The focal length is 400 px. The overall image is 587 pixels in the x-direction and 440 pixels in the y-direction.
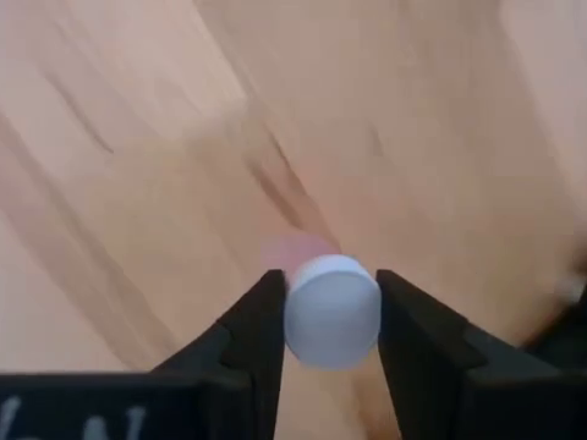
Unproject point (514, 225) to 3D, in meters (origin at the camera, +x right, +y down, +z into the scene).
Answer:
(0.129, 0.003, 0.229)

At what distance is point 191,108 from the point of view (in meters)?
0.179

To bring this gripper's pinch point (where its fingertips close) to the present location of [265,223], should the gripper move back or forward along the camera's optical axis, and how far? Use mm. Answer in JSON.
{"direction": "forward", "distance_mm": 86}

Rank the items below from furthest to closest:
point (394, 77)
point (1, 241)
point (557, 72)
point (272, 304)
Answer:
point (557, 72), point (394, 77), point (1, 241), point (272, 304)

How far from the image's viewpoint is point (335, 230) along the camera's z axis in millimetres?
204

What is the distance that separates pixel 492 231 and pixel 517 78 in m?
0.086

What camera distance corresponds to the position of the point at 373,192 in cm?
20.6

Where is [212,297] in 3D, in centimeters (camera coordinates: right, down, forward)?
(-4.0, 3.8, 19.4)

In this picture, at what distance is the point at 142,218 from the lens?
18.1cm

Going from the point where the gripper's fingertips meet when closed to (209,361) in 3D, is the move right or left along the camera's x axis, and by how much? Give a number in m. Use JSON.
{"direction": "left", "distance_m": 0.025}

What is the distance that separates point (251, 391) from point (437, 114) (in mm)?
191

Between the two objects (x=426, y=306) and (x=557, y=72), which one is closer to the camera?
(x=426, y=306)

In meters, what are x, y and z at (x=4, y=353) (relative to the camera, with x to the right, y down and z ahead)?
(-0.128, 0.059, 0.176)

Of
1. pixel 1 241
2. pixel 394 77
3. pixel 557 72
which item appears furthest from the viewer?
pixel 557 72

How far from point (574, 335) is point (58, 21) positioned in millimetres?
311

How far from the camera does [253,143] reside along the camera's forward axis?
188 millimetres

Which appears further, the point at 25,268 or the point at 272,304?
the point at 25,268

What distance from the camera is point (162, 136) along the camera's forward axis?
178 millimetres

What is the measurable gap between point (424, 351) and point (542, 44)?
22.0 centimetres

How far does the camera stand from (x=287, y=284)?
0.097m

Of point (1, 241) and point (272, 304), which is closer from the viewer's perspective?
point (272, 304)

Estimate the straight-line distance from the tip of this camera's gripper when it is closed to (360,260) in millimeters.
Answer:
103

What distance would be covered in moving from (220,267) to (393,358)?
11.9 cm

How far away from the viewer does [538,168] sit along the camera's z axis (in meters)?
0.227

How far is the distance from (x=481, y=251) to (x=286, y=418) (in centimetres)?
14.3

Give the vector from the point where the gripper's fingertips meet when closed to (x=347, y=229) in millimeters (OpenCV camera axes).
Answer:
(16, -14, 96)

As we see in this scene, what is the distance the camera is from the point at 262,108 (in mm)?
187
